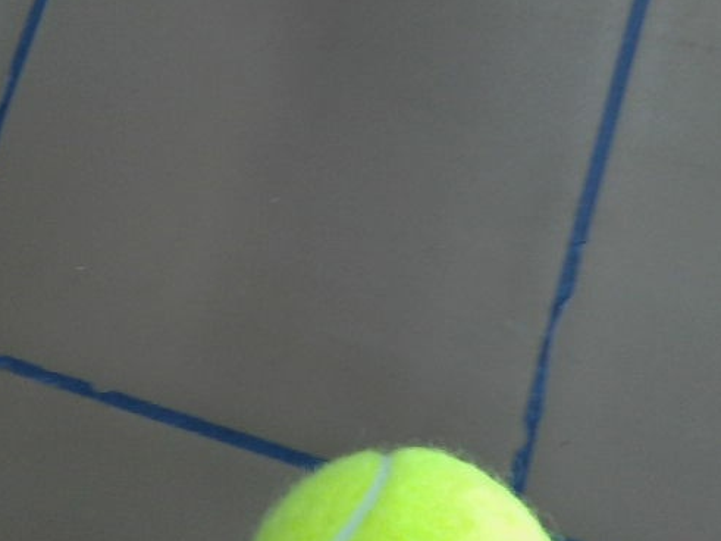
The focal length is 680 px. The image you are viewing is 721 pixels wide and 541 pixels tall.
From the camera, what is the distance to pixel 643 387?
406 millimetres

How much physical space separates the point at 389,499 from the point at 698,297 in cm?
34.5

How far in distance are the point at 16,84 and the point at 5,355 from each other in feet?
0.620

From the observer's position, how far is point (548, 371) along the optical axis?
0.412 meters

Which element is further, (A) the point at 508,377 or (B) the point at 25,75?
(B) the point at 25,75

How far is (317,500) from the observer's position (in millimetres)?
136

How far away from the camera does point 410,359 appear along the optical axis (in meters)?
0.419

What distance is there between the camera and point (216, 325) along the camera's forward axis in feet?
1.420

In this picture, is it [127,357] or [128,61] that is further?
[128,61]

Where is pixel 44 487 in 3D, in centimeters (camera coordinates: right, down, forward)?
(-20.0, 13.8, 42.5)

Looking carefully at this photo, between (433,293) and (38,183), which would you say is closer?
(433,293)

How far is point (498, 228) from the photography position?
16.84 inches

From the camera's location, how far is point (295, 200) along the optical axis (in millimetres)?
441

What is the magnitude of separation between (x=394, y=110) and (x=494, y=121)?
0.065 meters

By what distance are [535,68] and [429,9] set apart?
0.264ft

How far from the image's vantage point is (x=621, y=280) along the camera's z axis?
0.417m

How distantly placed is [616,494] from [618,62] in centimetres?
26.6

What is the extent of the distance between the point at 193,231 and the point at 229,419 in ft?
0.407

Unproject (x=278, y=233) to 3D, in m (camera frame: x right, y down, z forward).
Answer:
(-0.053, -0.024, 0.439)

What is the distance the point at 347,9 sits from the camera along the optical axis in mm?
459

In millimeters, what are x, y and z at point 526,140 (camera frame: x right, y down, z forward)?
(105, -83, 435)
